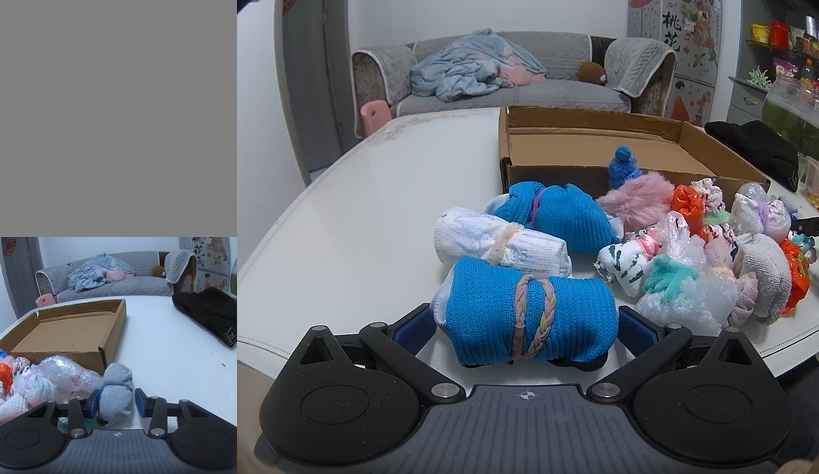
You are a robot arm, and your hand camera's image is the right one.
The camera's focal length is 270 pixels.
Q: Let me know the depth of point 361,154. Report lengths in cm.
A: Looks like 39.0 centimeters.
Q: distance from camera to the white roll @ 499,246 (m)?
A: The white roll @ 499,246 sits about 0.151 meters away.
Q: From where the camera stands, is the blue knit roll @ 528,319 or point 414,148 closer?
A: Closer: the blue knit roll @ 528,319
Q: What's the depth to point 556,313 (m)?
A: 0.112 meters.
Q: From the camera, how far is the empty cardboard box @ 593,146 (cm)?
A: Maybe 37.2 centimeters.
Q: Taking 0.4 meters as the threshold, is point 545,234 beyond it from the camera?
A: no
